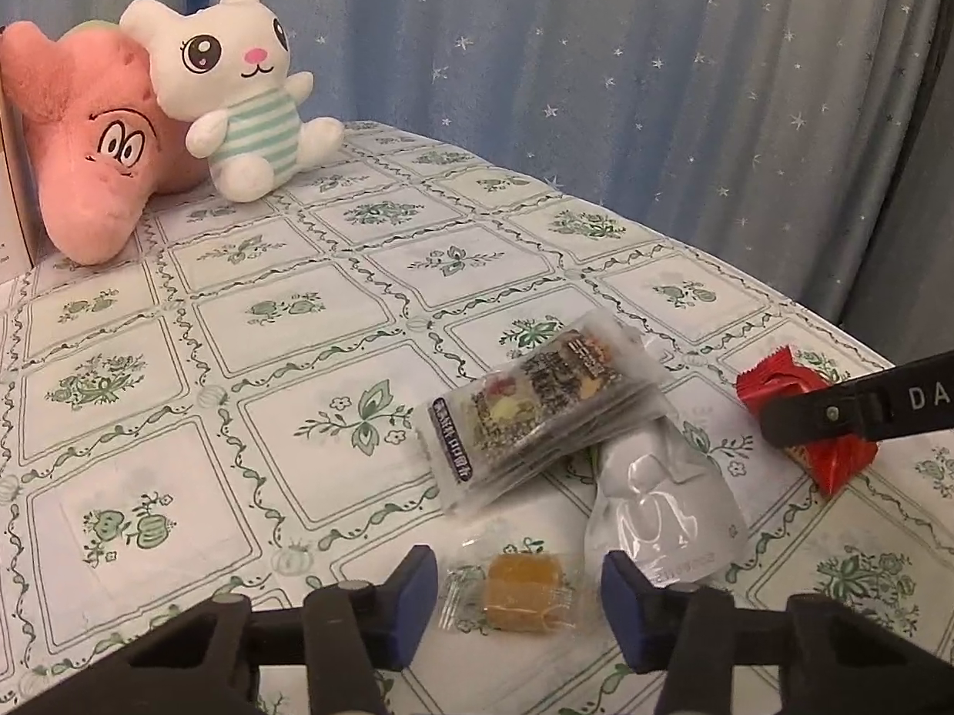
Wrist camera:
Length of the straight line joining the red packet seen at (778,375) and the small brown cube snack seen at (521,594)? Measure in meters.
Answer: Approximately 0.141 meters.
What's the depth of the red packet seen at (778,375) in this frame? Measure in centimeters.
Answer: Approximately 22.2 centimeters.
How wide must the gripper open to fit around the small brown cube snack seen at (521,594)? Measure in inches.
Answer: Approximately 0.9 inches.
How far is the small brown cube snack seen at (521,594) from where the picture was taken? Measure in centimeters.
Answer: Approximately 15.8 centimeters.
